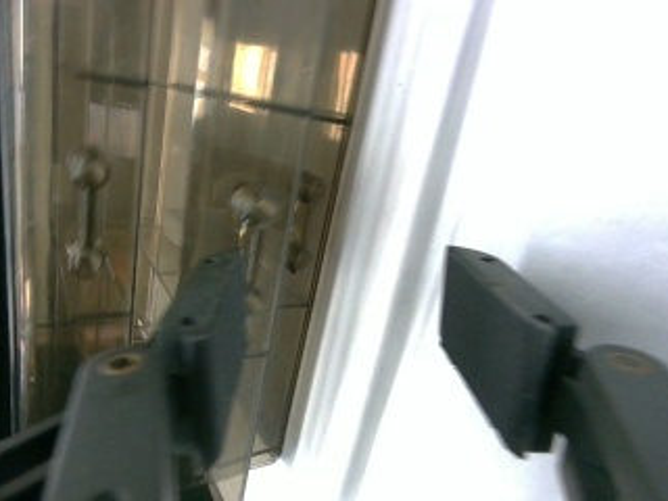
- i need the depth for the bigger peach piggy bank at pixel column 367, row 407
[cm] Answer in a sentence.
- This photo doesn't show any bigger peach piggy bank.
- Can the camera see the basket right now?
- No
- Estimate the camera's range to the spot at pixel column 570, row 272. [cm] Tell me briefly.
- Close to 10.3 cm.
- Where in the image can you see a little handle?
- column 249, row 224
